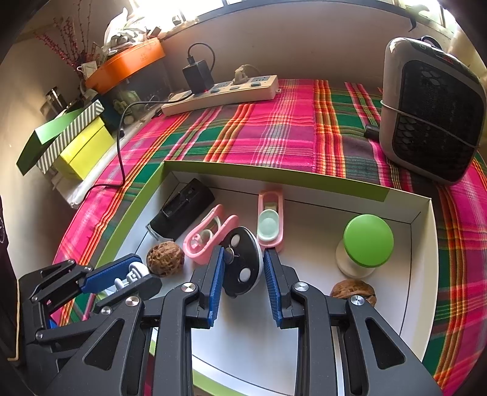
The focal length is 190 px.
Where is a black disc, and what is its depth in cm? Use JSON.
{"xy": [246, 252], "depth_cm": 11.0}
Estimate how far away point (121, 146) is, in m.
0.36
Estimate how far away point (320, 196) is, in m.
0.13
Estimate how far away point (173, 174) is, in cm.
19.3
